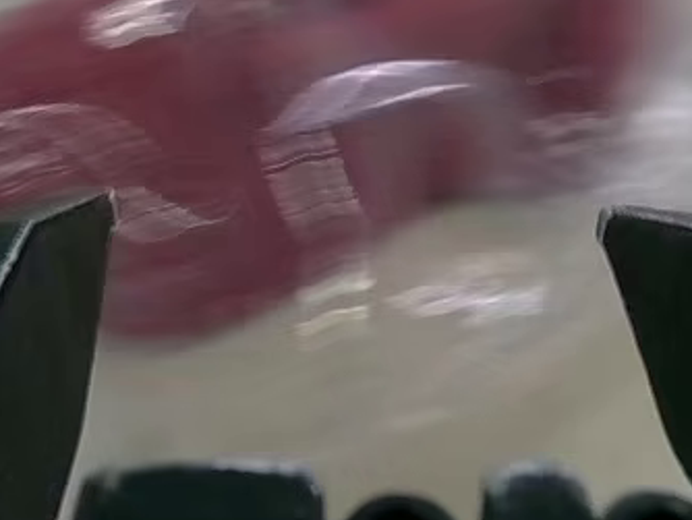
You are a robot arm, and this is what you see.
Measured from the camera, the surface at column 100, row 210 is 3.8 in away.
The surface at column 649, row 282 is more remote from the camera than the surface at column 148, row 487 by 1.6 in.
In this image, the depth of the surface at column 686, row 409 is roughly 3.5 in.
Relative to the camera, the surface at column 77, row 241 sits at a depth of 3.4 in.
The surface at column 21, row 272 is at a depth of 2.8 in.
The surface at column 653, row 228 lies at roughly 3.6 in from the camera.
